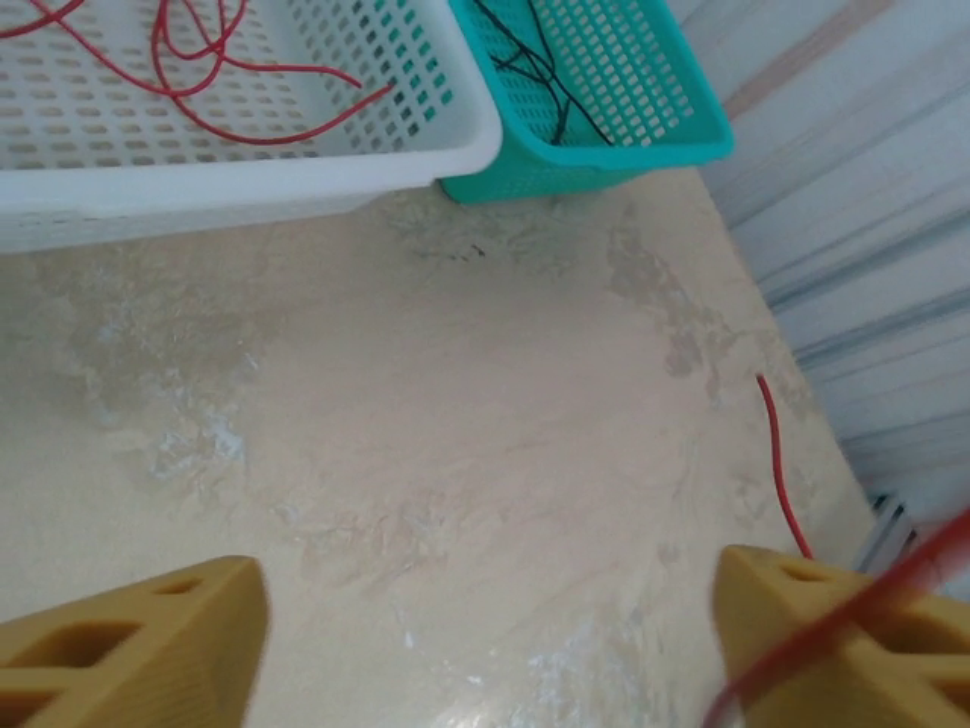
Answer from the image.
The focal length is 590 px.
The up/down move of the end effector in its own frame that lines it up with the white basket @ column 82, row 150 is 39 millimetres up.
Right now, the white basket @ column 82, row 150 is 301 millimetres from the gripper tips.
